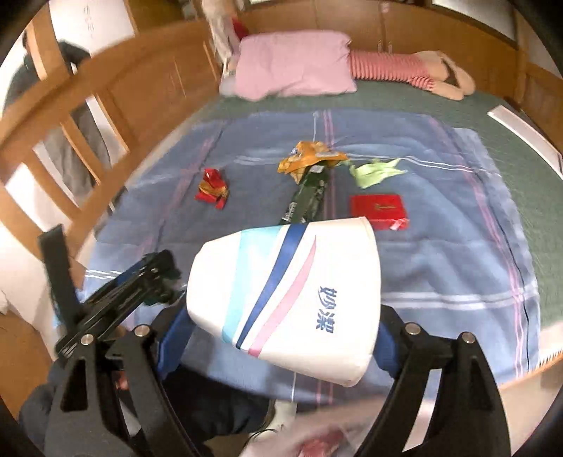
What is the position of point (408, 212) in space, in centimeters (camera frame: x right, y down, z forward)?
(21.9, -2.8, 31.9)

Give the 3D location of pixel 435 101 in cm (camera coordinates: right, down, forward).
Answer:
(63.5, -51.6, 58.5)

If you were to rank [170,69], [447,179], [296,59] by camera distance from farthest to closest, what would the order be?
[296,59]
[170,69]
[447,179]

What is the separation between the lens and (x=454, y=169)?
350 mm

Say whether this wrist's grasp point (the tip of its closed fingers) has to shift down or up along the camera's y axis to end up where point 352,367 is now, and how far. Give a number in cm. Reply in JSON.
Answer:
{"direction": "down", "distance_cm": 1.9}

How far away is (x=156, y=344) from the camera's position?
66 mm

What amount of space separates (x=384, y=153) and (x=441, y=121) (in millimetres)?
325

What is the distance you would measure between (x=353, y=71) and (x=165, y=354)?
1.076m

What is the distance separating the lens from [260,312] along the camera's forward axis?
0.084 metres

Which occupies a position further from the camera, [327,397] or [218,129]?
[218,129]

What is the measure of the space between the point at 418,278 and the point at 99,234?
29.46 inches

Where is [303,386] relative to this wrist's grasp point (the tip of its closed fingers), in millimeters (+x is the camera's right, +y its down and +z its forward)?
(28, 151, 78)

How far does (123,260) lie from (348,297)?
0.468m

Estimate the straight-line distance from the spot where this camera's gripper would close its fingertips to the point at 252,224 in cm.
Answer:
25.0

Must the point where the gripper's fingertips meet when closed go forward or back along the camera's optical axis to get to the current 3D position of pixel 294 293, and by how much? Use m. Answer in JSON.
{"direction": "back", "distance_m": 0.043}

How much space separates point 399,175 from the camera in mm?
369

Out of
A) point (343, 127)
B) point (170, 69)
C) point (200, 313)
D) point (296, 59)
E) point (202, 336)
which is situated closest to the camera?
point (200, 313)

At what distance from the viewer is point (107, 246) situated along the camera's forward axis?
1.377ft

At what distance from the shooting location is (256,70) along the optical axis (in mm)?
716

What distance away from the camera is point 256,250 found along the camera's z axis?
0.315 feet

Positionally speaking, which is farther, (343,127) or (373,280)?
(343,127)

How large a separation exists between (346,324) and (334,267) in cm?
2.5

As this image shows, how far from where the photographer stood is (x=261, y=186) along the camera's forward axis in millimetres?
425

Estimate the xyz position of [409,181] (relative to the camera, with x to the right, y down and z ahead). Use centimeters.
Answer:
(25.1, -9.1, 35.5)

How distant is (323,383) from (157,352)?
0.220 m

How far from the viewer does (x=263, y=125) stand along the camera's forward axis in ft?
1.955

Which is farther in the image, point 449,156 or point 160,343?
point 449,156
